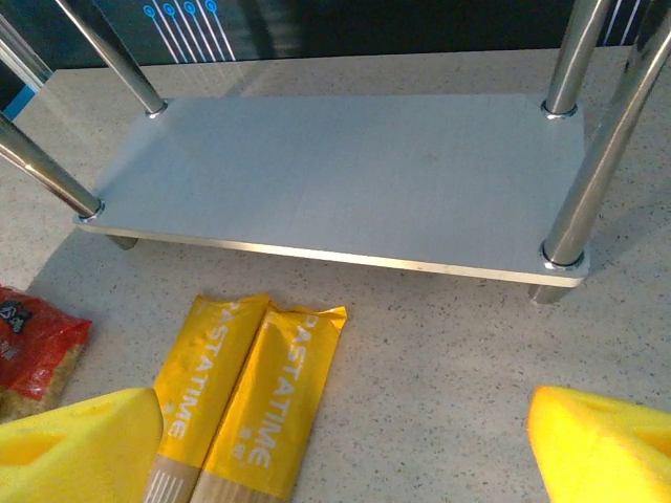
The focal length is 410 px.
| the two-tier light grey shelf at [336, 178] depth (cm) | 39 |
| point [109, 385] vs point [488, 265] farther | point [109, 385] |
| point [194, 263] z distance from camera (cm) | 46 |
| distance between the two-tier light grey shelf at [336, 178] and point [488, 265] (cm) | 16 |
